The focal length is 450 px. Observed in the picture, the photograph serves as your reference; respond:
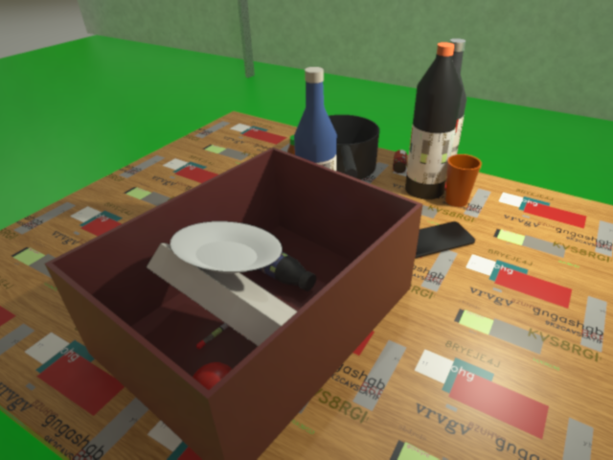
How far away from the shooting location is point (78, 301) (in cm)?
54.9

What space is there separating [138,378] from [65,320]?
25.2cm

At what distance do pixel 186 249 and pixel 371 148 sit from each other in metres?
0.543

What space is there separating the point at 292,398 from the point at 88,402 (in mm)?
272

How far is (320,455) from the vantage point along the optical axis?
53.1cm

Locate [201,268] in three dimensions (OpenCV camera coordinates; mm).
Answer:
(-135, 50, 593)

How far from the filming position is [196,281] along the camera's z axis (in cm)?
58.5

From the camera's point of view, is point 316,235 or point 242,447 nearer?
point 242,447

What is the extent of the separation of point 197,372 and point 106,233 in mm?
220

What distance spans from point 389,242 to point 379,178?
18.35 inches

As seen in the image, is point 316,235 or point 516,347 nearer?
point 516,347

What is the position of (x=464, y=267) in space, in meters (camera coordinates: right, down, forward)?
(0.281, 0.067, 0.786)

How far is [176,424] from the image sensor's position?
0.531 meters

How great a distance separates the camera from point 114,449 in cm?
55.0

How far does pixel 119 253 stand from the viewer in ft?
2.085

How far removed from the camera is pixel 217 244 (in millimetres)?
653

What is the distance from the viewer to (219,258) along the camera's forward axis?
2.028ft

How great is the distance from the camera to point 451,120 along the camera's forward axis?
0.863 metres

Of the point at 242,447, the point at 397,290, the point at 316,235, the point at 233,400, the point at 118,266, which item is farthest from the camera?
the point at 316,235

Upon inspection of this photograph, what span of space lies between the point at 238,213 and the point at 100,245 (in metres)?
0.245

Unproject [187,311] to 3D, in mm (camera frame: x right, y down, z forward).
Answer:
(-187, 129, 721)

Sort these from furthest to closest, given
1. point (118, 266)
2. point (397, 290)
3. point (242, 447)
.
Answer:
point (397, 290)
point (118, 266)
point (242, 447)
